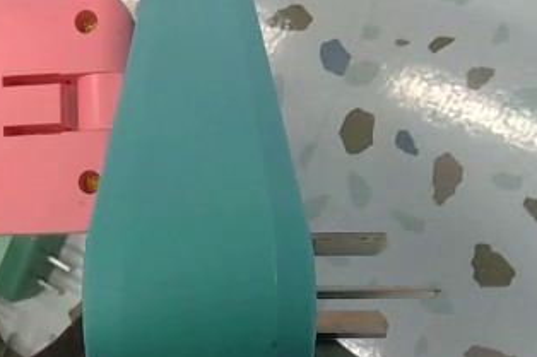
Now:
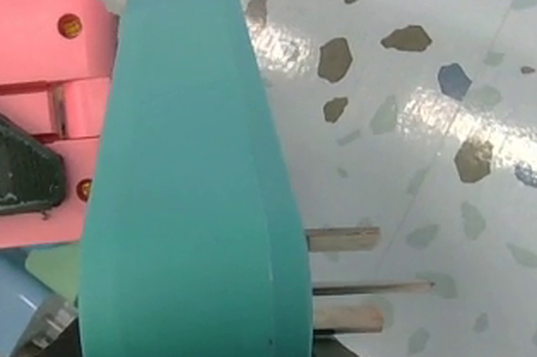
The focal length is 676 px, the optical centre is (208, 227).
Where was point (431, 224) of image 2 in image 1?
[321, 195]
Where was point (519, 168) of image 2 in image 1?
[399, 137]
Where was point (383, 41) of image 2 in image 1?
[268, 22]
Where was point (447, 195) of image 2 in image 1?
[334, 167]
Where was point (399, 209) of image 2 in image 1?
hidden
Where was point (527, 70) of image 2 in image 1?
[402, 43]
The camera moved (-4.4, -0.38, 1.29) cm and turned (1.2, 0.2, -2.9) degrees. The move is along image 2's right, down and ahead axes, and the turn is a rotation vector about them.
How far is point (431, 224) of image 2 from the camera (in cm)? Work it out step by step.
In image 1: (321, 195)
Lens distortion: small
Without the rotation = (321, 195) rotated by (-1.2, -0.2, 2.9) degrees = (320, 215)
Disparity in x = 320 - 431 = -111 px
Pixels from centre = 320 - 208 = 112 px
Depth = (focal length · move right - pixels from centre · move ahead) / disparity = (676 · (-4.4) - 112 · 1.29) / (-111) = (-2974.4 - 144.48) / (-111) = -3118.88 / (-111) = 28.1 cm
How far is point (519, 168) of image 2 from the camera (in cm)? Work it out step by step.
In image 1: (399, 137)
Lens distortion: small
Without the rotation = (399, 137) rotated by (-1.2, -0.2, 2.9) degrees = (400, 161)
Disparity in x = 400 - 519 = -119 px
Pixels from centre = 400 - 208 = 192 px
Depth = (focal length · move right - pixels from centre · move ahead) / disparity = (676 · (-4.4) - 192 · 1.29) / (-119) = (-2974.4 - 247.68) / (-119) = -3222.08 / (-119) = 27.1 cm
